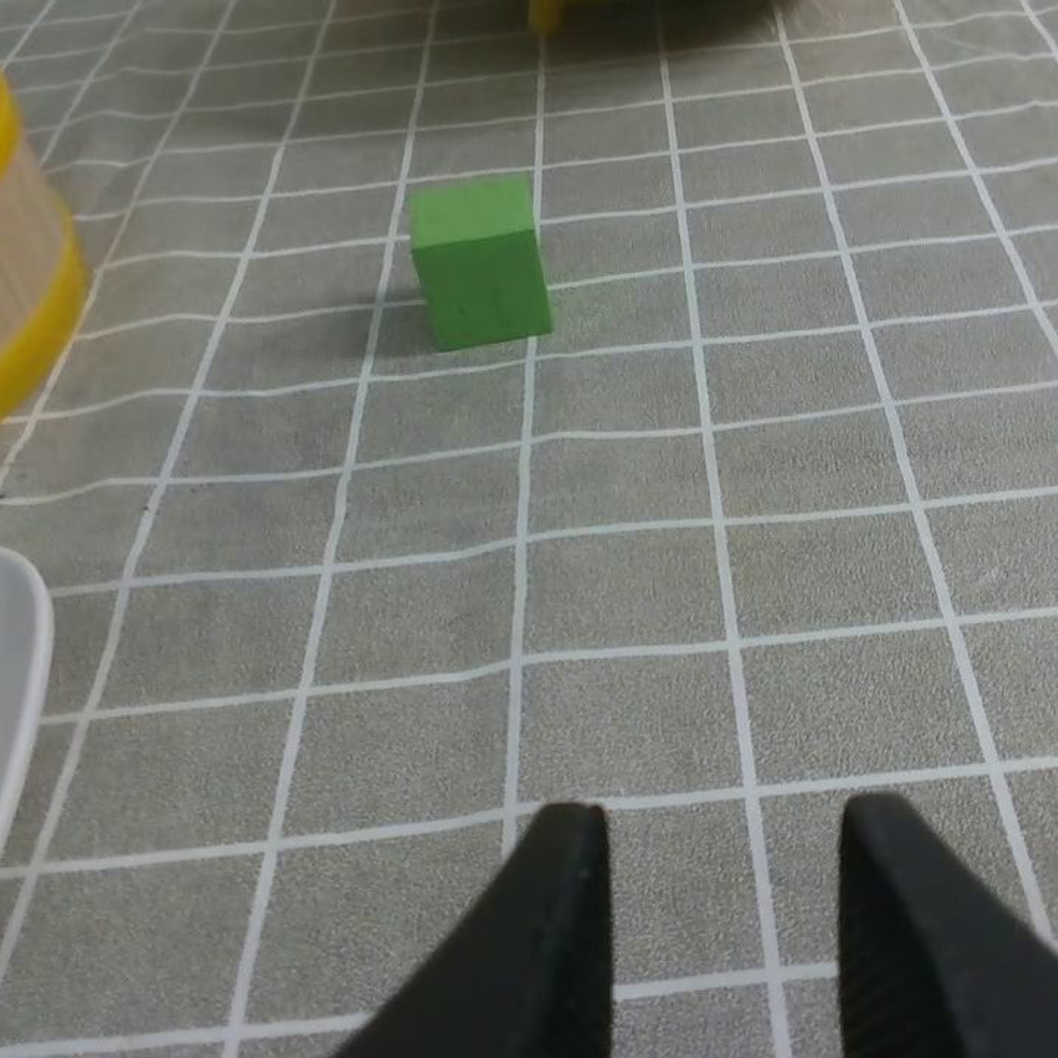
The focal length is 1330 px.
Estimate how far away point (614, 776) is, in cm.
27.8
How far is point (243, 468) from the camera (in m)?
0.369
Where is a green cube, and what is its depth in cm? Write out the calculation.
Location: (476, 237)
Edge pixels: (464, 184), (491, 343)
Apparent size = sqrt((491 - 464)^2 + (343 - 184)^2) = 161 px
True size: about 4.8 cm
Distance from the camera = focal length * true size / apparent size = 1330 * 4.8 / 161 = 39.7 cm
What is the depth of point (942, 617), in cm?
30.2
